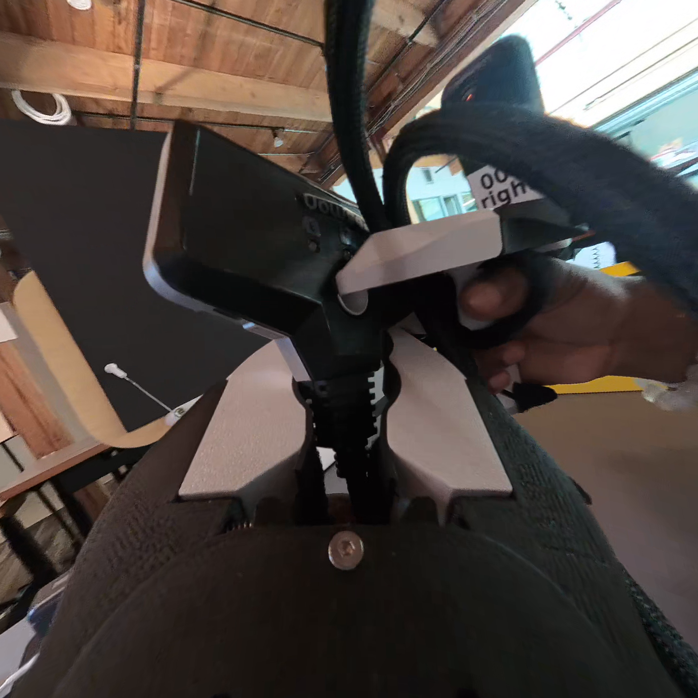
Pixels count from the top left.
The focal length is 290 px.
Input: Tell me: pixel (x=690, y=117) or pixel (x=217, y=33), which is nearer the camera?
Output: pixel (x=217, y=33)
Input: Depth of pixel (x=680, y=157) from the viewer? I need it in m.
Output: 3.80 m
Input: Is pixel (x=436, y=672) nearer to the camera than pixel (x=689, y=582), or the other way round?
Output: pixel (x=436, y=672)
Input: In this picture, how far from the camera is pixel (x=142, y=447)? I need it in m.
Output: 1.38 m
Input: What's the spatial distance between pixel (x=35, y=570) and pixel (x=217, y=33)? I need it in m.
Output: 3.99 m
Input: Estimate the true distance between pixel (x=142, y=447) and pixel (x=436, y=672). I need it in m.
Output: 1.72 m
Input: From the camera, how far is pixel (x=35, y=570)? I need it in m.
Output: 1.28 m
